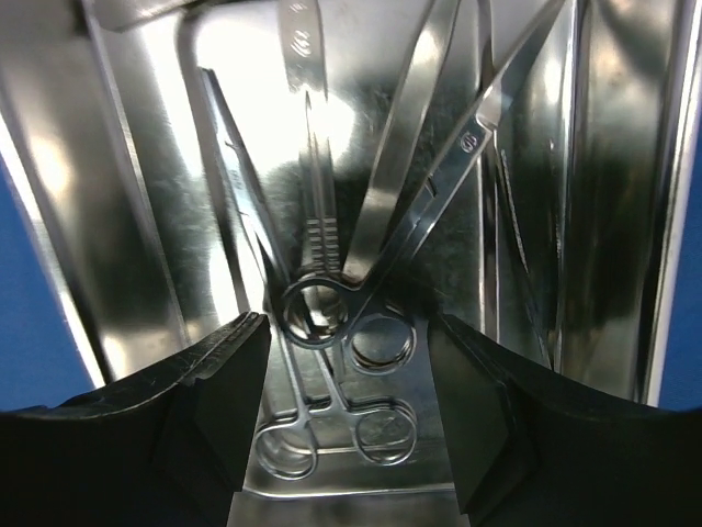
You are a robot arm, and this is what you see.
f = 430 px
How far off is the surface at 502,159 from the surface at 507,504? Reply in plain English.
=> That's roughly 9.6 cm.
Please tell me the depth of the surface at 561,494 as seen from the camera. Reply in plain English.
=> That's 6.1 cm.
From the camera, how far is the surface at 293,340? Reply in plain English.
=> Around 15.8 cm.
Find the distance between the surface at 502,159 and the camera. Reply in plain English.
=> Approximately 13.4 cm.
